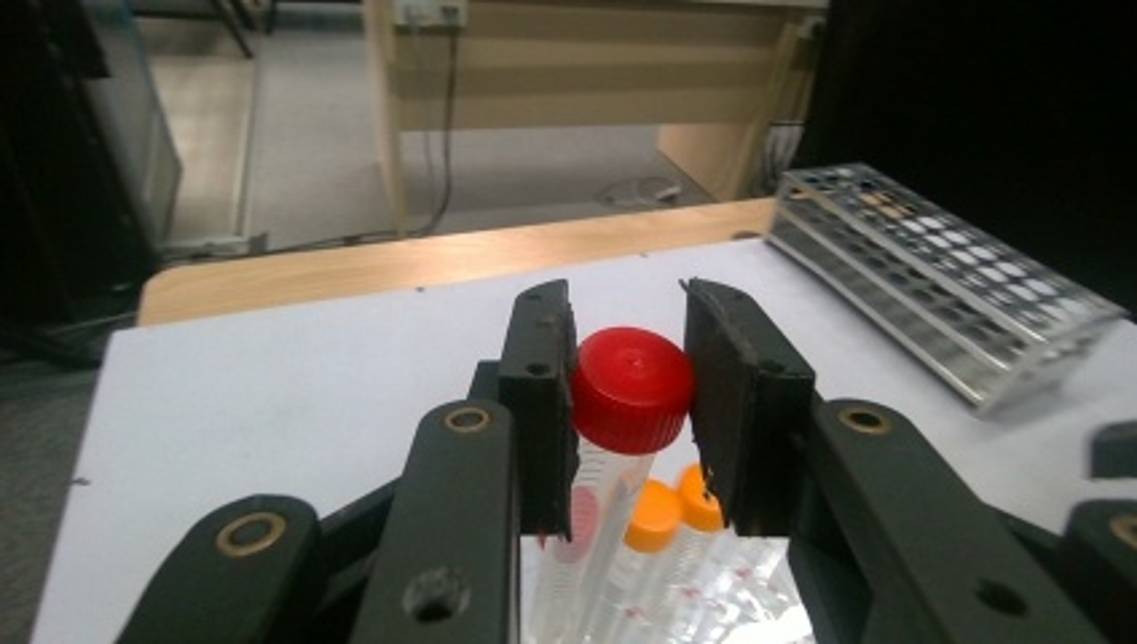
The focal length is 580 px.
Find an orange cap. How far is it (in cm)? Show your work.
Pixel: (658, 519)
Opposite edges: (644, 551), (669, 489)
Span in the image = √((669 − 644)² + (551 − 489)²) = 67 px
True span ≈ 2.1 cm
Depth = focal length × true span ÷ span in the image = 580 × 2.1 ÷ 67 = 18.2 cm
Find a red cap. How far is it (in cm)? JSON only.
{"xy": [636, 390], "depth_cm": 9.6}
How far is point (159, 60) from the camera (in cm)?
275.9
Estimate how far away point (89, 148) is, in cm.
114.3
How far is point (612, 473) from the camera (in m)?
0.102
